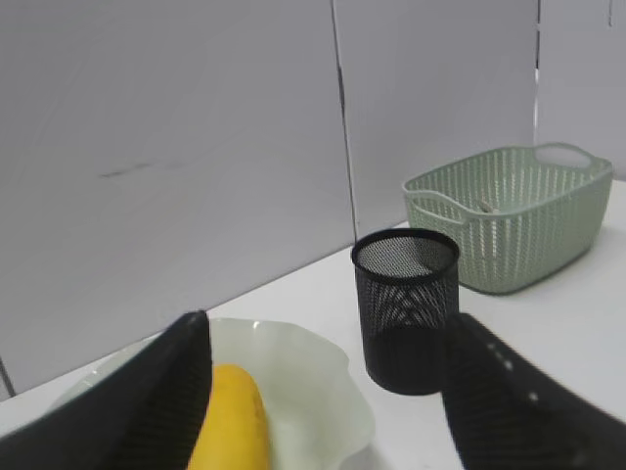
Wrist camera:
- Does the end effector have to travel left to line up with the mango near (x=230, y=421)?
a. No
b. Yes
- b. Yes
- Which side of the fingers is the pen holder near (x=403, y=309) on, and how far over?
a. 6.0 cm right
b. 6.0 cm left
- a. 6.0 cm right
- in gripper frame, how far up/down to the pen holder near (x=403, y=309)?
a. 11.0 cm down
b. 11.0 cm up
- a. 11.0 cm down
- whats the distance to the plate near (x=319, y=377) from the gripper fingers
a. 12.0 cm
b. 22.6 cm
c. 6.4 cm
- b. 22.6 cm
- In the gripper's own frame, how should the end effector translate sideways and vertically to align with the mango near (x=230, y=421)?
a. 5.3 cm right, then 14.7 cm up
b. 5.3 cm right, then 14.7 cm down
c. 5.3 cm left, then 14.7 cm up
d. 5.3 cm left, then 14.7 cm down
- d. 5.3 cm left, then 14.7 cm down
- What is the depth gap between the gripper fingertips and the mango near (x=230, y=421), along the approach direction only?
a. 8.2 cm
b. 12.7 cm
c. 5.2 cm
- b. 12.7 cm
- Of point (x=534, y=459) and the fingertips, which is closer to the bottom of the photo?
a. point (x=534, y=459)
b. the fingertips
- a. point (x=534, y=459)
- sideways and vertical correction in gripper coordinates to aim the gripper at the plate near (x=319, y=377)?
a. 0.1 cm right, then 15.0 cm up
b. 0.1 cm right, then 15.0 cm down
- b. 0.1 cm right, then 15.0 cm down
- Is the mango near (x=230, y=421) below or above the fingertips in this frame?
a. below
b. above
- a. below
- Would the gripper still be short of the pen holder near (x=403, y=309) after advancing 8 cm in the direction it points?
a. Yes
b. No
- a. Yes
